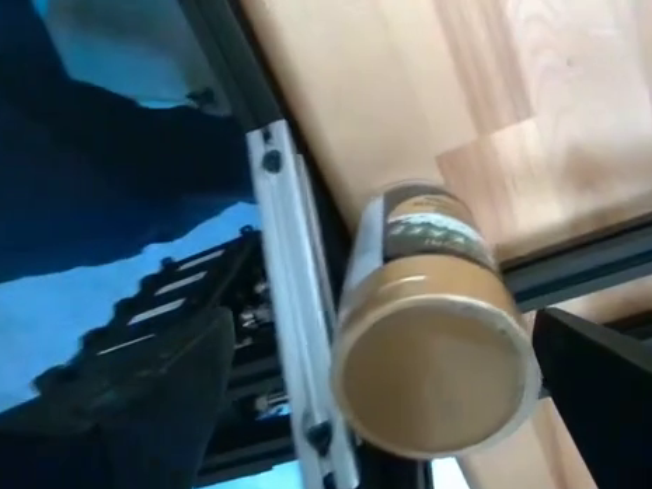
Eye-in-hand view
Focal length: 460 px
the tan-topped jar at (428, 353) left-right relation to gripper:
right
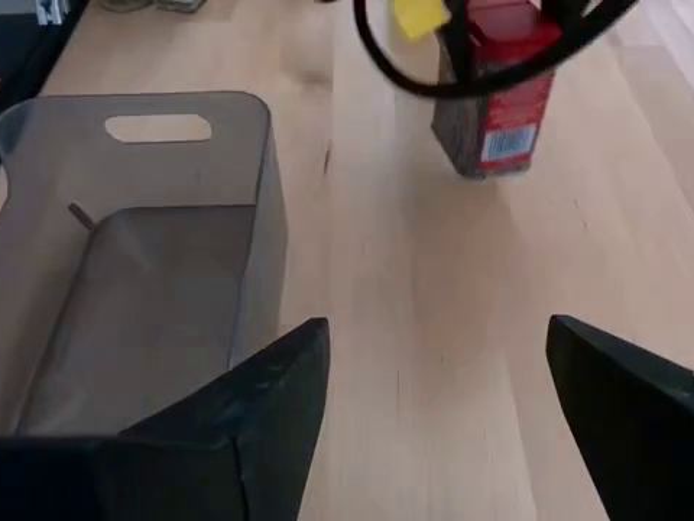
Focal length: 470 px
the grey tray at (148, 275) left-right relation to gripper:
left
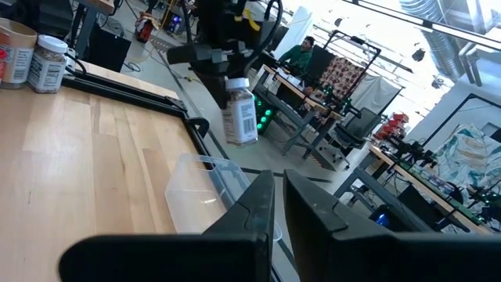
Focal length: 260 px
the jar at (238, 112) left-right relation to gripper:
left
